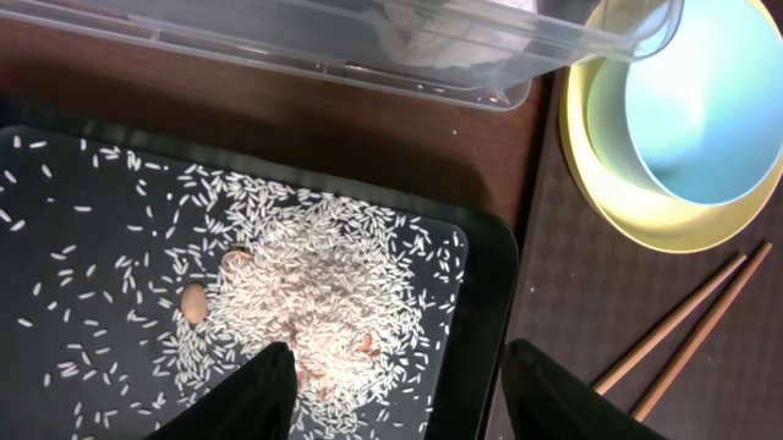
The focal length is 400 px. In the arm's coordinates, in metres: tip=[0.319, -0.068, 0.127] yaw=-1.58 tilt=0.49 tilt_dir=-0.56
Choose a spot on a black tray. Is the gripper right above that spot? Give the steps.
Black tray: at (466, 377)
Where the gripper would land: (330, 270)
Offset right in the picture ≈ 0.079 m
Offset up in the picture ≈ -0.065 m
Picture right, in the arm's axes = (cos(yaw), sin(yaw)) = (cos(-1.58), sin(-1.58)) = (-0.009, -1.000)
Picture up, in the arm's axes = (-sin(yaw), cos(yaw)) = (1.000, -0.009)
Move = offset right · picture right + offset up · picture up = 0.079 · (-0.009, -1.000) + (-0.065) · (1.000, -0.009) = (-0.066, -0.078) m
New position = tip + move = (0.319, -0.068) + (-0.066, -0.078) = (0.253, -0.146) m
Distance to move = √((-0.066)² + (-0.078)²) = 0.102 m
Lined up (within 0.02 m)? 0.102 ≥ 0.02, so no
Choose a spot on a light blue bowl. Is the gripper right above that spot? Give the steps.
Light blue bowl: at (686, 136)
Where the gripper would land: (330, 270)
Offset right in the picture ≈ 0.243 m
Offset up in the picture ≈ 0.085 m
Picture right, in the arm's axes = (cos(yaw), sin(yaw)) = (cos(-1.58), sin(-1.58)) = (-0.009, -1.000)
Picture up, in the arm's axes = (-sin(yaw), cos(yaw)) = (1.000, -0.009)
Move = offset right · picture right + offset up · picture up = 0.243 · (-0.009, -1.000) + 0.085 · (1.000, -0.009) = (0.083, -0.244) m
New position = tip + move = (0.319, -0.068) + (0.083, -0.244) = (0.402, -0.312) m
Distance to move = √(0.083² + (-0.244)²) = 0.258 m
Lined up (within 0.02 m)? 0.258 ≥ 0.02, so no
